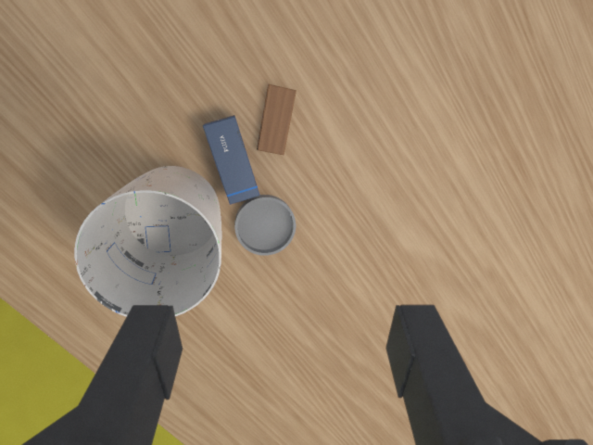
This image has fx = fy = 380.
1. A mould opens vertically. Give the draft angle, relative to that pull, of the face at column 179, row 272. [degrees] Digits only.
2
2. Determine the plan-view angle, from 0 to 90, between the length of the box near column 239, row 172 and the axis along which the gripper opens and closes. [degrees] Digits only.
74
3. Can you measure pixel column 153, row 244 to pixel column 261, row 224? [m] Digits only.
0.095
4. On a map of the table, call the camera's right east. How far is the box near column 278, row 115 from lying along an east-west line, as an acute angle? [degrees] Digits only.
78
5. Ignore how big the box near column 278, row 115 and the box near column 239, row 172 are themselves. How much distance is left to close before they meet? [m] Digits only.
0.009
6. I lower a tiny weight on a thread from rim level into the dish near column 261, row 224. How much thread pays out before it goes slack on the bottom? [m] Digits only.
0.008
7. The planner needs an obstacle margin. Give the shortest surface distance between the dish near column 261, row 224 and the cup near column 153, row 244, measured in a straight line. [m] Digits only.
0.014
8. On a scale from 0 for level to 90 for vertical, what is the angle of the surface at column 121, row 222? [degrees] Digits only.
87
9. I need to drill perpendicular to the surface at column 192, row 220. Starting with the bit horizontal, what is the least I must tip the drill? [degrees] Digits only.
90
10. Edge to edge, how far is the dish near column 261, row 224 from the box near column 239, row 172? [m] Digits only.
0.007
